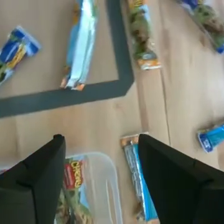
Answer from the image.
1. Is the silvery-white bar located at 81,43 nearer than 10 centimetres to the camera or not? True or false?
false
2. Distance of the spot at 147,197 from the lens in cm?
29.5 centimetres
3. Checking: how far is the spot at 124,182 from my camera right now in cm?
30.6 centimetres
4. Based on this photo, what's the distance between the spot at 200,138 and the silvery-white bar located at 81,43 in cm?
23.5 centimetres
5. Estimate how far from the lens the spot at 200,138 is. [cm]
33.9 centimetres
